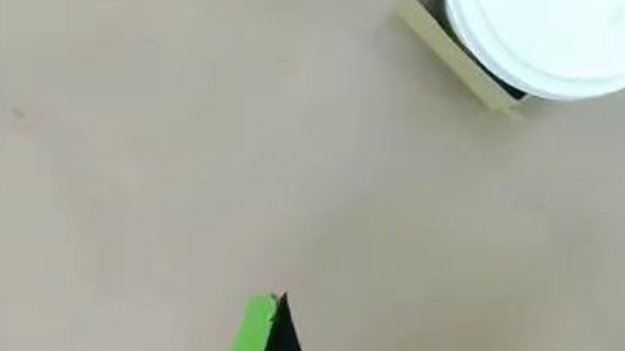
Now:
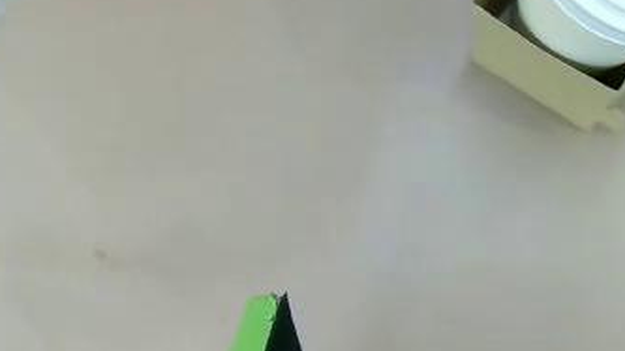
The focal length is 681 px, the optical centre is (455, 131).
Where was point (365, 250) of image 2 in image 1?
[267, 180]
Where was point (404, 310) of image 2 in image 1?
[293, 243]
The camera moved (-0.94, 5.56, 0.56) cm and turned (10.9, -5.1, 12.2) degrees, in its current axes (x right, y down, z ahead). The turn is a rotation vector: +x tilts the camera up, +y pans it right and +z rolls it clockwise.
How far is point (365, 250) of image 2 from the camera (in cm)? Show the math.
Same point in image 1: (267, 180)
Lens distortion: small
Corrected for the turn = (267, 180) rotated by (-10.9, 5.1, -12.2) degrees = (353, 344)
Shift in y = 344 - 250 = 94 px
Pixels from centre = 344 - 131 = 213 px
Depth = (focal length * move down - pixels from centre * move ahead) / shift = (681 * 5.56 - 213 * 0.56) / 94 = (3786.36 - 119.28) / 94 = 3667.08 / 94 = 39.0 cm
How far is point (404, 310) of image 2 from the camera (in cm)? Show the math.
Same point in image 1: (293, 243)
Lens distortion: small
Corrected for the turn = (293, 243) rotated by (-10.9, 5.1, -12.2) degrees = (391, 406)
Shift in y = 406 - 310 = 96 px
Pixels from centre = 406 - 131 = 275 px
Depth = (focal length * move down - pixels from centre * move ahead) / shift = (681 * 5.56 - 275 * 0.56) / 96 = (3786.36 - 154) / 96 = 3632.36 / 96 = 37.8 cm
